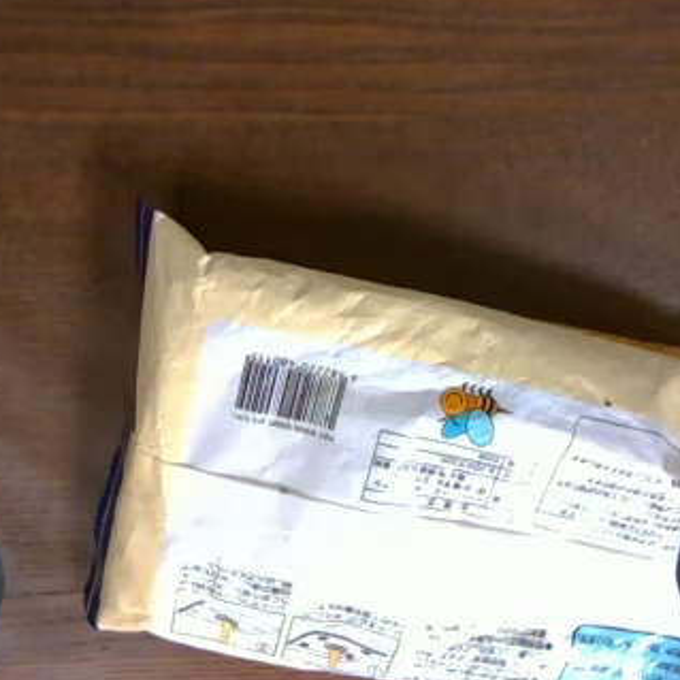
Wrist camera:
What is the true length of the barcode, not its size in pixels? Use centimetres.
Answer:
2.4
